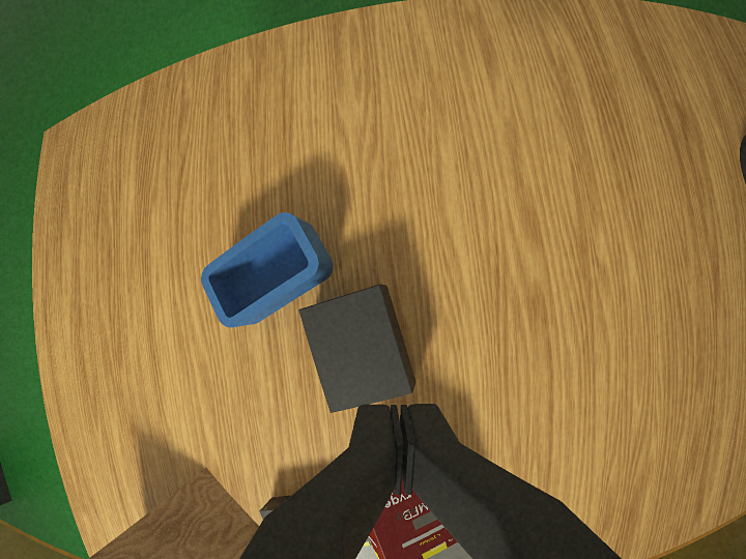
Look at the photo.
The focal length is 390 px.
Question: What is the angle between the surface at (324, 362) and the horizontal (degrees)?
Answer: 0

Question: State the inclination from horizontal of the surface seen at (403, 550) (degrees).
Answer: 30

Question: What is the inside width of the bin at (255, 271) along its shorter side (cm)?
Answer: 3.9

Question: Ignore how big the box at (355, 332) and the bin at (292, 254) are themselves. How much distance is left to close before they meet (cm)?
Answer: 1.4

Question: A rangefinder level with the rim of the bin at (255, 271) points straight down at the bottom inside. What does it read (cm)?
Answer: 3.0

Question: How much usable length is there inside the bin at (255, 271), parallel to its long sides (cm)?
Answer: 7.9

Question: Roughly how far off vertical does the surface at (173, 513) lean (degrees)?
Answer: 53

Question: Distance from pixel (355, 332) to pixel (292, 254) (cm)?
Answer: 8.8

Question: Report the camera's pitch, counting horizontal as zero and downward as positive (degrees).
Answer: 80

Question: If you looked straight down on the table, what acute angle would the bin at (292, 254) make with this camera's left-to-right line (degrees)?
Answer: 31

